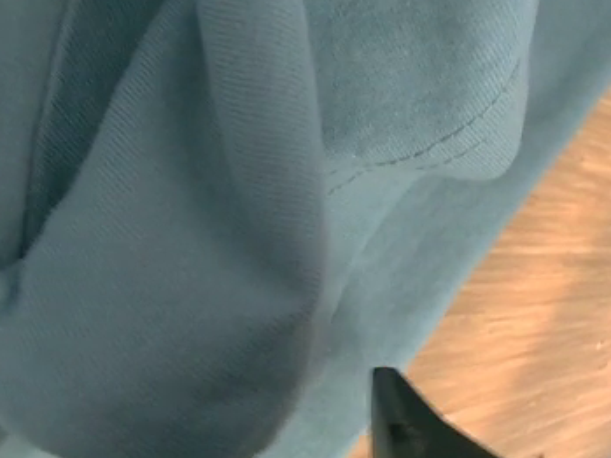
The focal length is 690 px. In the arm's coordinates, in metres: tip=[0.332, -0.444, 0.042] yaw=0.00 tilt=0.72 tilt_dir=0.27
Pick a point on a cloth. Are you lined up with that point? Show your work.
Cloth: pixel (149, 156)
Spot straight below the gripper: (257, 331)
Gap right in the picture ≈ -0.027 m
Gap up in the picture ≈ 0.062 m
Picture right, in the arm's axes = (cos(yaw), sin(yaw)) = (cos(0.00), sin(0.00)) = (1.000, 0.000)
Picture up, in the arm's axes = (-sin(yaw), cos(yaw)) = (0.000, 1.000)
Move = gap right × picture right + gap up × picture up = -0.027 × (1.000, 0.000) + 0.062 × (0.000, 1.000) = (-0.027, 0.062) m
New position = tip + move = (0.332, -0.444) + (-0.027, 0.062) = (0.305, -0.382) m
Length of the move = √((-0.027)² + 0.062²) = 0.068 m
Lined up (within 0.02 m)? 0.068 ≥ 0.02, so no
